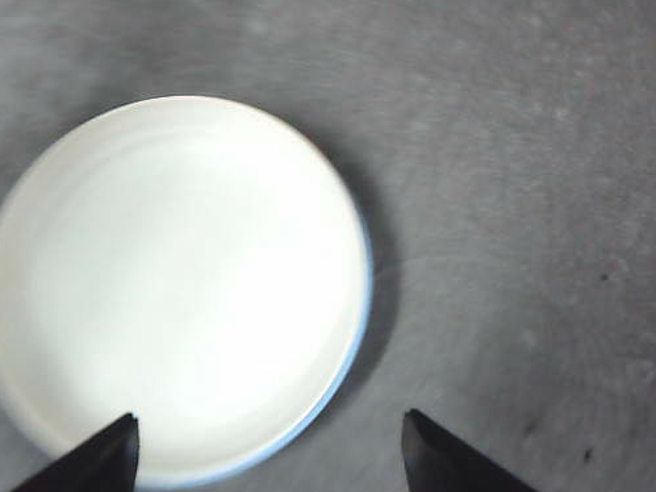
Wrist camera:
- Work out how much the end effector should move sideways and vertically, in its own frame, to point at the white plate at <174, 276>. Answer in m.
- Left by 0.052 meters; down by 0.040 meters
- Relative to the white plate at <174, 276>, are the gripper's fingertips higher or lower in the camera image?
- Lower
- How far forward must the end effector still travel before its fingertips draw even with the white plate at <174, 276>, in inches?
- 8.0 inches
